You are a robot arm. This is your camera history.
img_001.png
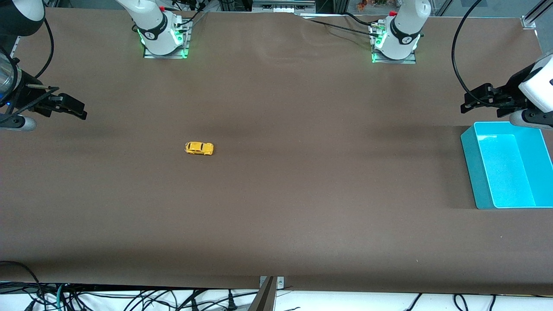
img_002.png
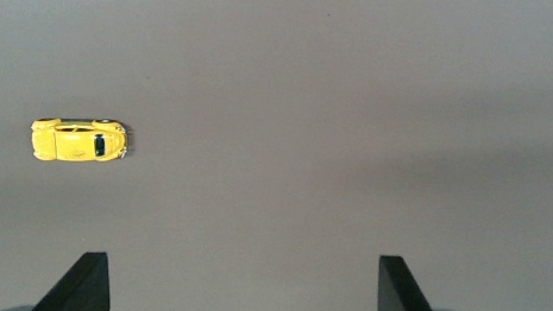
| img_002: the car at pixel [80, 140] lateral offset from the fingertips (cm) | 20.2 to the left |
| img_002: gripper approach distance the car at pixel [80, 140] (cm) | 34.0 |
